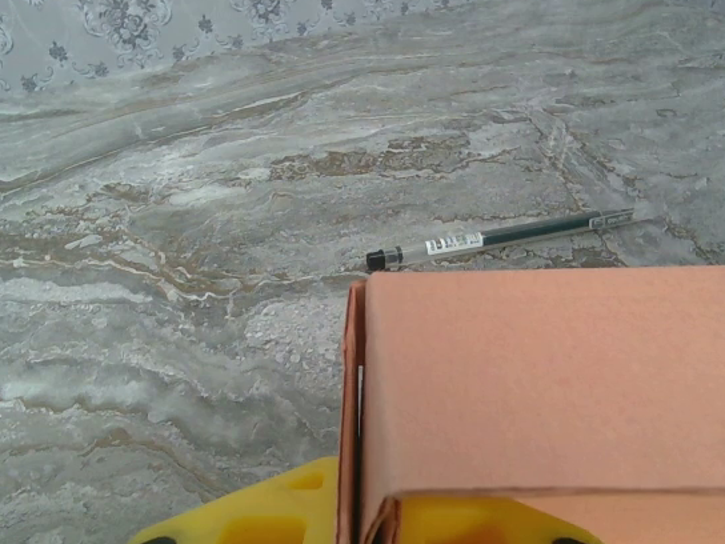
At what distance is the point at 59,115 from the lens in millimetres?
346

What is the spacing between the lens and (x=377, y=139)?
0.319 m

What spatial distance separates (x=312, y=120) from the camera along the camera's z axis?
1.111 ft

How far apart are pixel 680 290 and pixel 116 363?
183mm

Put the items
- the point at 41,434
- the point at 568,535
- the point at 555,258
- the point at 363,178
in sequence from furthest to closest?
the point at 363,178 > the point at 555,258 > the point at 41,434 > the point at 568,535

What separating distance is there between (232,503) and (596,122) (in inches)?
13.32

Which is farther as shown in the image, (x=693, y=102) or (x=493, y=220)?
(x=693, y=102)

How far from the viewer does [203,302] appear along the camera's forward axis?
0.706ft

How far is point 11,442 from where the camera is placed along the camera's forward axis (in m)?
0.166

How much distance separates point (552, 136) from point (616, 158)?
0.129 ft

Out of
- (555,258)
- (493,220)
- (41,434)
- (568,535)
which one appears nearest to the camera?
(568,535)

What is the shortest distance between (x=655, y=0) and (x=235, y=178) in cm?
49.8

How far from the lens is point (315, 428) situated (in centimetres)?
17.1

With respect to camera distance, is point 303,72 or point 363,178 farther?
point 303,72

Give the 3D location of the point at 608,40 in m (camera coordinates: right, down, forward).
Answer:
(0.209, -0.197, 0.451)

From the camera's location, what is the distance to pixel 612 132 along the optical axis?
1.067 ft

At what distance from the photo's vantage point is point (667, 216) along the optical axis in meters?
0.259

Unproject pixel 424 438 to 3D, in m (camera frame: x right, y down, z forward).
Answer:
(0.006, 0.016, 0.051)

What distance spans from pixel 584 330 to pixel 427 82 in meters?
0.353

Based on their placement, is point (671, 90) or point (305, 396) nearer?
point (305, 396)

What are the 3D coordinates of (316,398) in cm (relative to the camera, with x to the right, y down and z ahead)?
(-1.6, 4.4, 18.0)

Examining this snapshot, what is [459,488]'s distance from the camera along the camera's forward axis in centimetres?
4.7

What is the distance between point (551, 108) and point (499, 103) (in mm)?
34
